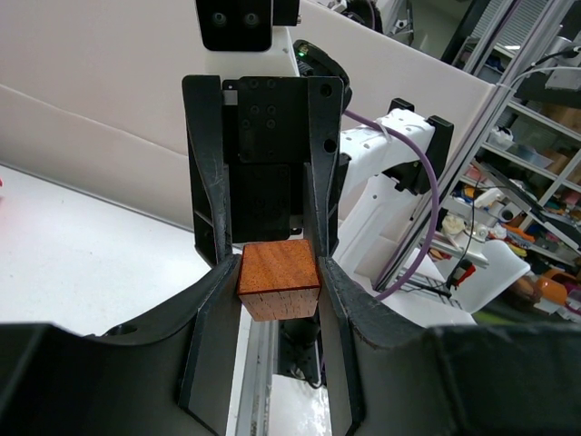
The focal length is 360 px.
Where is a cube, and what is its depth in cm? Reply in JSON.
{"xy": [280, 281], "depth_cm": 12.6}
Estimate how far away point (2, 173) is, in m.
0.715
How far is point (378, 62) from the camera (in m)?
0.695
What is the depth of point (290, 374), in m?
0.576
